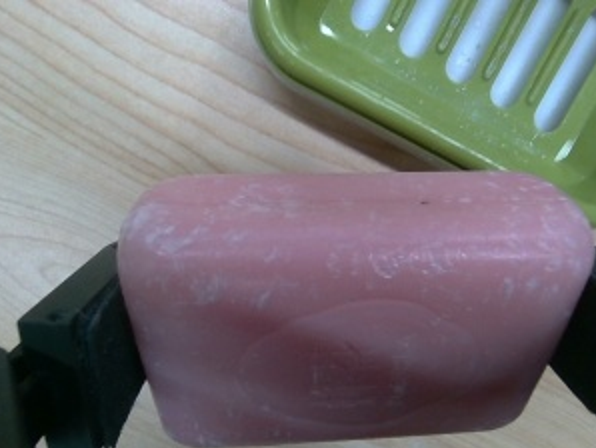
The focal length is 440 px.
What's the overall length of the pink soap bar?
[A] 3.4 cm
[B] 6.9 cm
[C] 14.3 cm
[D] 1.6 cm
B
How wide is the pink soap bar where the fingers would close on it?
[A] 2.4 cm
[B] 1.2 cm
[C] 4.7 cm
C
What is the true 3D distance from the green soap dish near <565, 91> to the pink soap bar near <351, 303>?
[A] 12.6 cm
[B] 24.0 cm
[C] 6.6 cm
A
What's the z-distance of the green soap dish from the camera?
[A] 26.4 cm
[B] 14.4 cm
B
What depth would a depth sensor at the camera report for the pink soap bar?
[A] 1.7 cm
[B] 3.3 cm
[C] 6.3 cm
C
